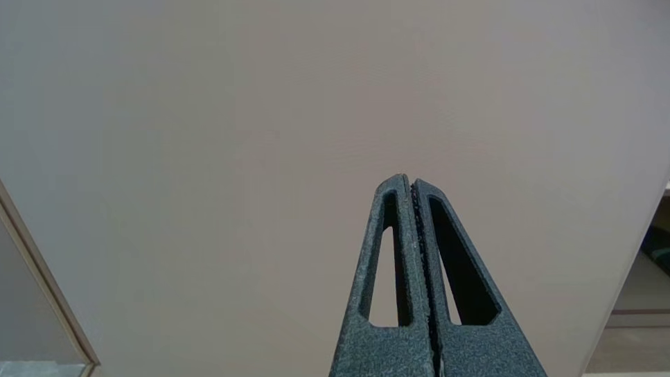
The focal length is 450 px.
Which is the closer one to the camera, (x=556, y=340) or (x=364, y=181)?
(x=364, y=181)

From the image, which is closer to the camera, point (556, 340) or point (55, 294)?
point (556, 340)

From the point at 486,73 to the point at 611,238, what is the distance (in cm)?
29.2

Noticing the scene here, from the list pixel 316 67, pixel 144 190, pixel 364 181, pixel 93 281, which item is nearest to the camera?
pixel 316 67

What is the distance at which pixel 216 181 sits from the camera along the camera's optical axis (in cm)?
64.4

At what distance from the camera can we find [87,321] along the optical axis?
892 millimetres

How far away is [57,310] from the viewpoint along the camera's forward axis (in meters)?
0.917

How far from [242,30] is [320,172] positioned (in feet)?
0.639

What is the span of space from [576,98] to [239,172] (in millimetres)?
431

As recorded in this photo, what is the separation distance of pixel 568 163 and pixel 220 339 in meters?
0.668

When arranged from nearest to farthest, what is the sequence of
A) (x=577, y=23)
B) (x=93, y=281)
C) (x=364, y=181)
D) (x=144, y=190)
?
1. (x=577, y=23)
2. (x=364, y=181)
3. (x=144, y=190)
4. (x=93, y=281)

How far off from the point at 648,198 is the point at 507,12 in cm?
30.1

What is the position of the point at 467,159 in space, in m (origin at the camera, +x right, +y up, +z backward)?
(0.165, 0.036, -0.552)

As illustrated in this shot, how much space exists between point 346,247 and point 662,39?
17.98 inches

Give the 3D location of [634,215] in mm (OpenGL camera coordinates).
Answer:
(387, -35, -550)

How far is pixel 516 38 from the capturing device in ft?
1.533

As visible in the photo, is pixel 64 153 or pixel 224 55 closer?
pixel 224 55

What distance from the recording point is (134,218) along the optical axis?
2.342 ft

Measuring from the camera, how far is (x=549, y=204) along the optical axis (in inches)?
22.27

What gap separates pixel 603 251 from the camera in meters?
0.589

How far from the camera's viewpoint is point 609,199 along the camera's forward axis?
0.545 meters

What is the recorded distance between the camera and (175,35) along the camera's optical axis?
1.770ft

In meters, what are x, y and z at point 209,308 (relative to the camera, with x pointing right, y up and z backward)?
(-0.219, -0.213, -0.803)
